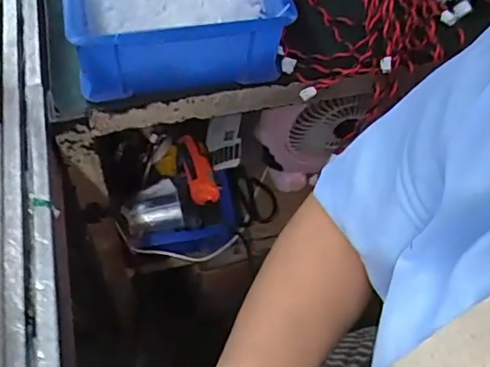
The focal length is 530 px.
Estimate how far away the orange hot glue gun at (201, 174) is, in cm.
82.9
